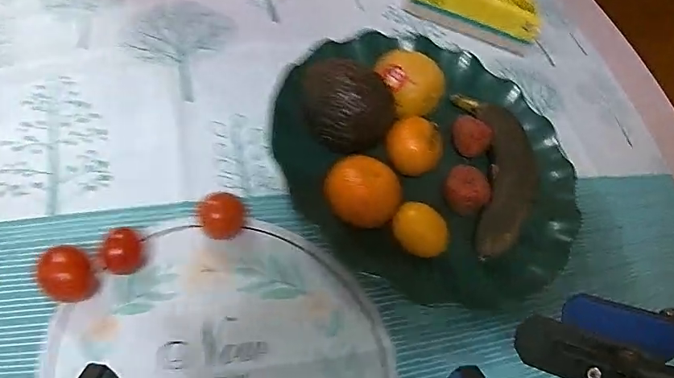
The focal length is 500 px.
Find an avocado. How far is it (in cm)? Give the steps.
Location: (348, 99)
Opposite edges: (304, 108), (393, 101)
Size in the image = √((393 - 304)² + (108 - 101)²) = 89 px
Physical size ≈ 5.7 cm
Depth = focal length · physical size / size in the image = 500 · 5.7 / 89 = 32.0 cm
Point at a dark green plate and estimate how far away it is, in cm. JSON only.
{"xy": [455, 277], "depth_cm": 29.1}
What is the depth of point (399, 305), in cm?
29.1
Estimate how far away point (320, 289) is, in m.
0.289
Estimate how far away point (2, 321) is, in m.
0.252
